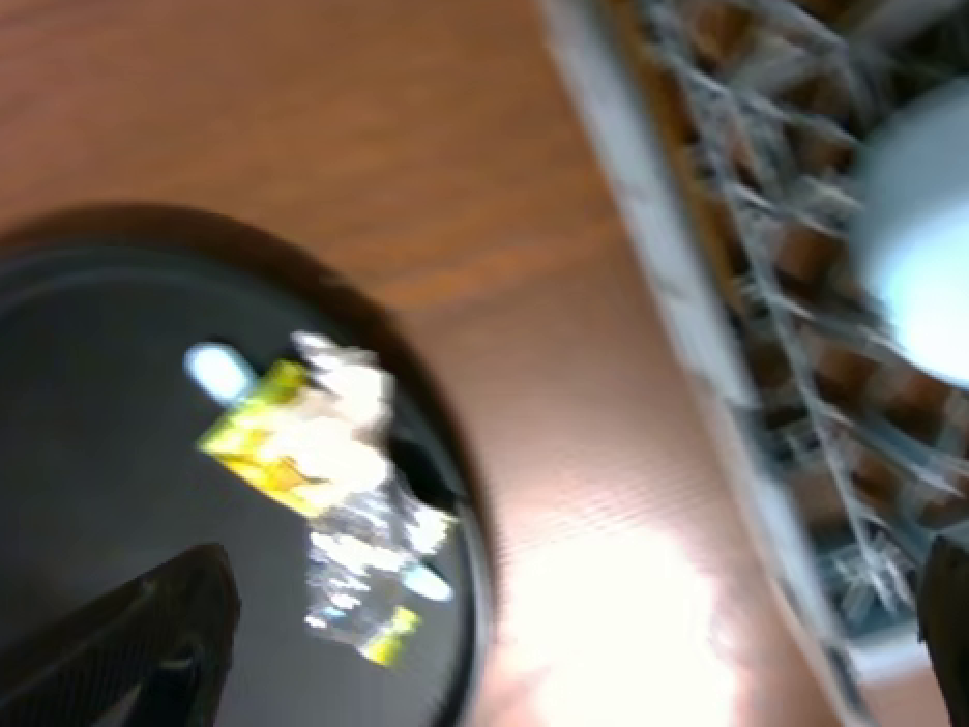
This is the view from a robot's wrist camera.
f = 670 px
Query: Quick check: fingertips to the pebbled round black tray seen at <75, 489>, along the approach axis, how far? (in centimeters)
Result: 21.9 cm
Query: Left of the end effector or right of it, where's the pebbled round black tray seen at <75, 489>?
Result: Left
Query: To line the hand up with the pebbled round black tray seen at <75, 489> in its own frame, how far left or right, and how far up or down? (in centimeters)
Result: 27.0 cm to the left, then 14.4 cm down
